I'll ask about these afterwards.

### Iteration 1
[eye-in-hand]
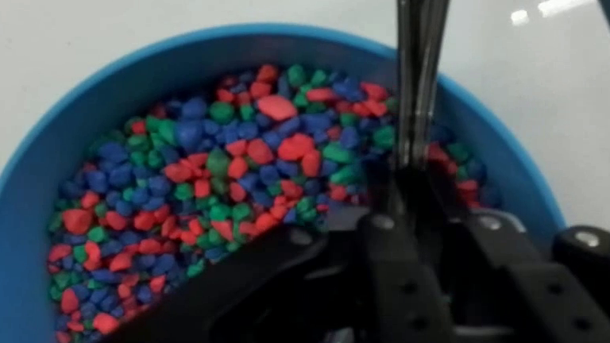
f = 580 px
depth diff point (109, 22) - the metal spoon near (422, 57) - 64 mm
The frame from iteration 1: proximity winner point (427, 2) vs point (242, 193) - point (427, 2)

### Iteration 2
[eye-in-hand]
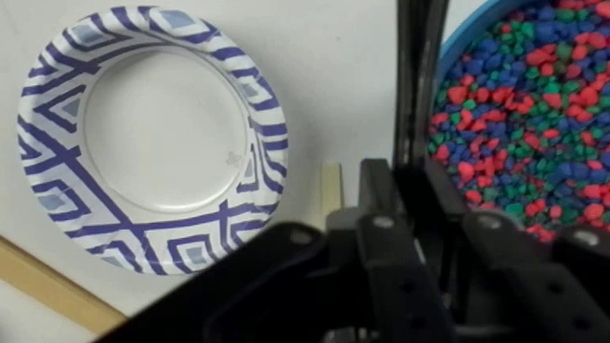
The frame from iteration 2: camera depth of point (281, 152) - 299 mm
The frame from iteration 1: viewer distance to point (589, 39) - 210 mm
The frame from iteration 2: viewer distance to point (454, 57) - 258 mm
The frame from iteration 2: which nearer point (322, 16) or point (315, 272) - point (315, 272)
